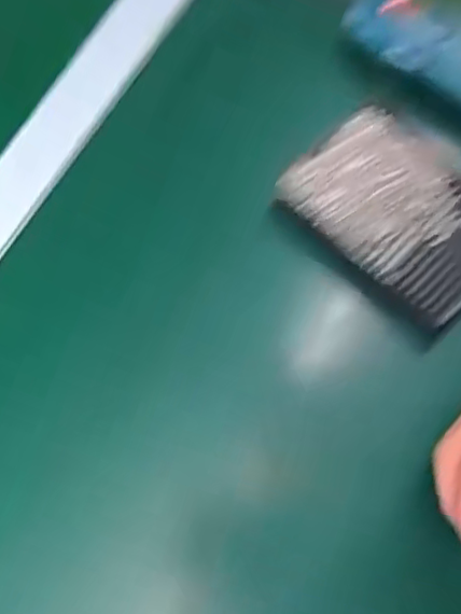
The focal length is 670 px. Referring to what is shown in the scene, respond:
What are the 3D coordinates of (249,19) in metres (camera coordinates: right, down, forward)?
(0.013, -0.197, 0.516)

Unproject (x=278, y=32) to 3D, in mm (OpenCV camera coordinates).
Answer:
(34, -192, 526)

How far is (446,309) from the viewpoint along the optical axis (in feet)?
1.43

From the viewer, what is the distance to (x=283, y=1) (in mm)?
510

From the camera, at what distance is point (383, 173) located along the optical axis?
455mm

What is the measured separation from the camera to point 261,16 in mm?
515

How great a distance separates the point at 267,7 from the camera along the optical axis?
1.673 ft

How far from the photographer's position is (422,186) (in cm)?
45.6

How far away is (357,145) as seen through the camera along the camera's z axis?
1.503 ft

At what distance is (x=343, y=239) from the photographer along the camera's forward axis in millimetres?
442

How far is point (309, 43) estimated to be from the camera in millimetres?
537

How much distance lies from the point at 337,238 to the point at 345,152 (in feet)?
0.19

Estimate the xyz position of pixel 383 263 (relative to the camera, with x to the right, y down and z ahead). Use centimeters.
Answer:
(9.8, -2.4, 44.2)
